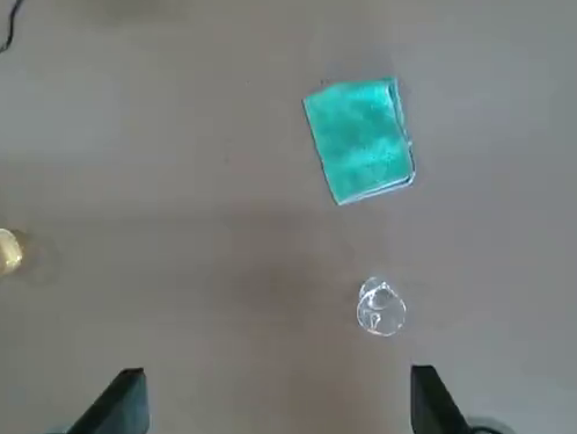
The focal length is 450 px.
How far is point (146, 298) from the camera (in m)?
0.654
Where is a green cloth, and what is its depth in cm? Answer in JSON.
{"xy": [358, 138], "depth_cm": 57.4}
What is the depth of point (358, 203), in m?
0.601
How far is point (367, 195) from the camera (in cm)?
59.5
